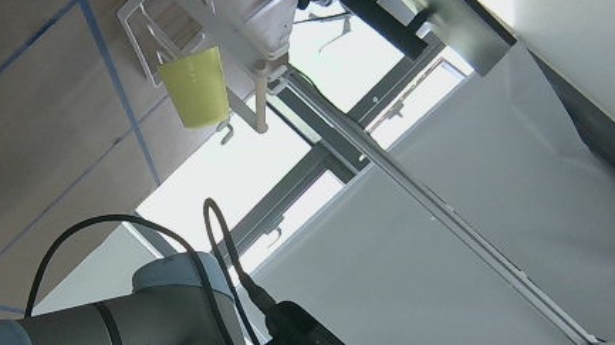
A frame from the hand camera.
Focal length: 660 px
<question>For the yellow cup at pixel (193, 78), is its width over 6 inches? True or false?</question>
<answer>False.</answer>
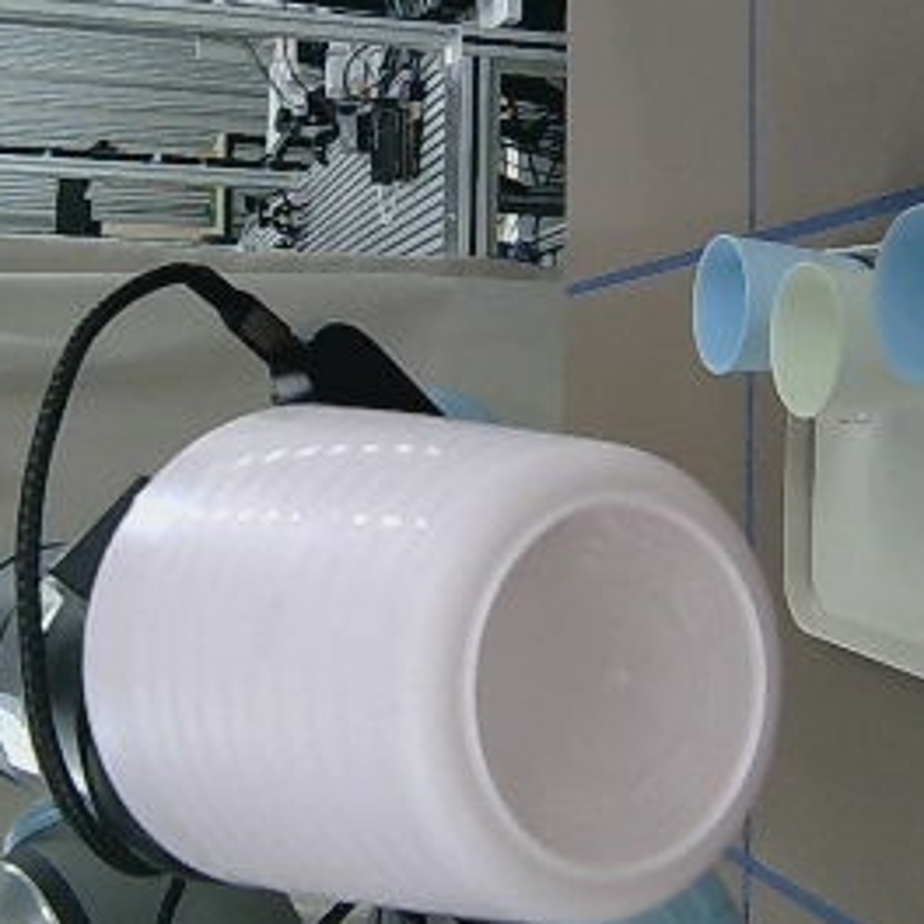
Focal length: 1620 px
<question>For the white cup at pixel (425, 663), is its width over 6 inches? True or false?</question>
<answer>False.</answer>
